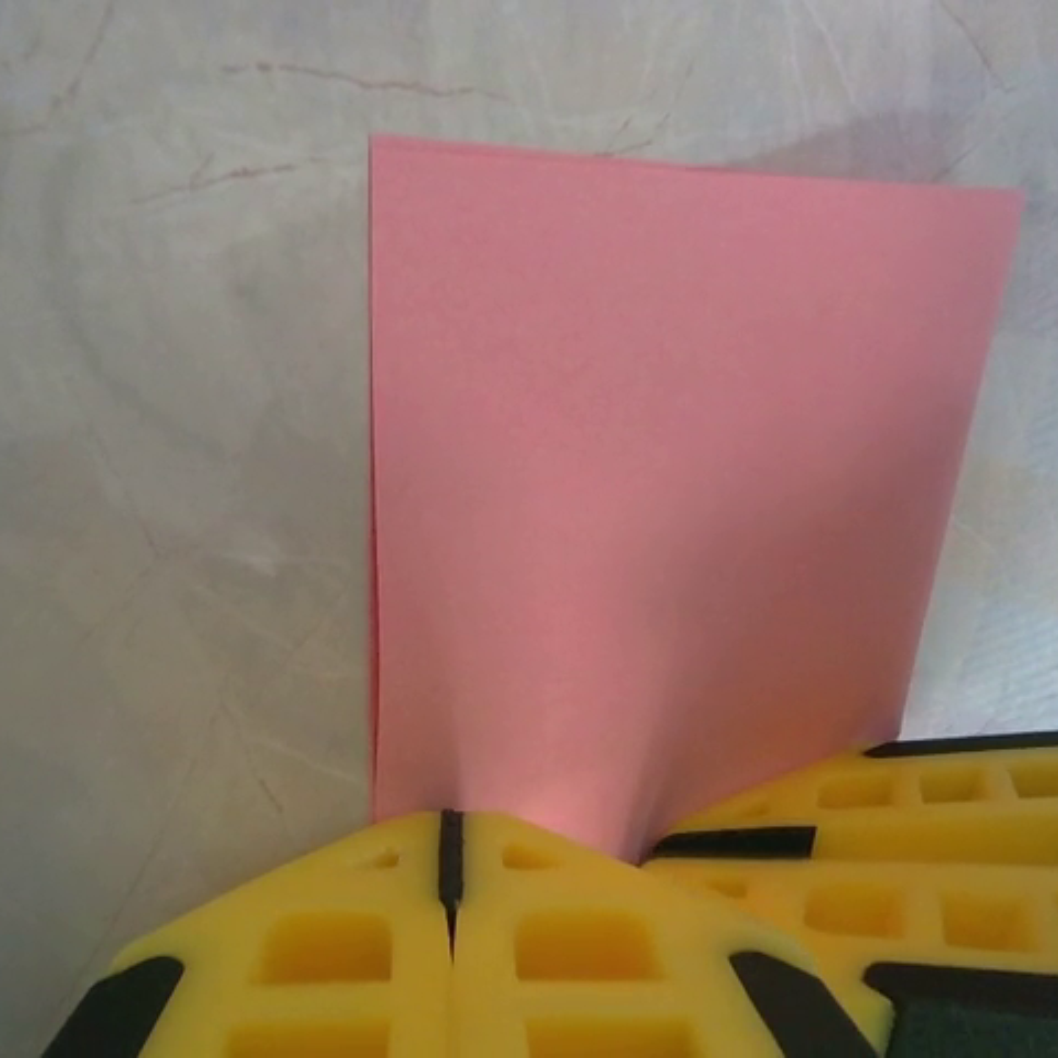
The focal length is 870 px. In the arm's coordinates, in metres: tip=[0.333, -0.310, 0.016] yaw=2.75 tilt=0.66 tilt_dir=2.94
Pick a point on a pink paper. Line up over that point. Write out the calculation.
Pink paper: pixel (673, 391)
Going straight down, the gripper lands at: (441, 851)
Offset right in the image ≈ 0.030 m
Offset up in the image ≈ 0.047 m
Image right, in the arm's axes = (cos(yaw), sin(yaw)) = (cos(2.75), sin(2.75)) = (-0.924, 0.382)
Image up, in the arm's axes = (-sin(yaw), cos(yaw)) = (-0.382, -0.924)
Move = offset right · image right + offset up · image up = 0.030 · (-0.924, 0.382) + 0.047 · (-0.382, -0.924) = (-0.046, -0.032) m
Goal = tip + move = (0.333, -0.310) + (-0.046, -0.032) = (0.287, -0.342) m
Distance to move = √((-0.046)² + (-0.032)²) = 0.056 m
Lined up already (within 0.02 m)? 0.056 ≥ 0.02, so no
